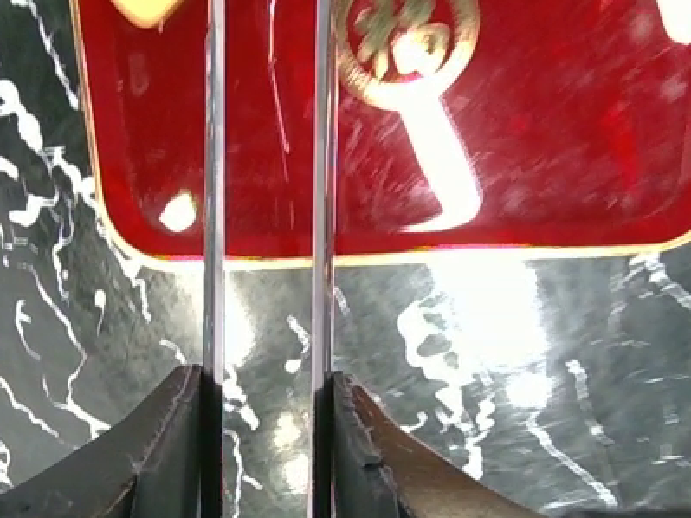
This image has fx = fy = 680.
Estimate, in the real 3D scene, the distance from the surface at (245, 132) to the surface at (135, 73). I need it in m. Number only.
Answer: 0.049
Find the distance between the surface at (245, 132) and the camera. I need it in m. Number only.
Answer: 0.272
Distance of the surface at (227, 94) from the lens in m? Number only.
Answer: 0.268
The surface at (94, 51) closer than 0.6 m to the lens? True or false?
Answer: True
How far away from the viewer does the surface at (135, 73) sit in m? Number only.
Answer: 0.264
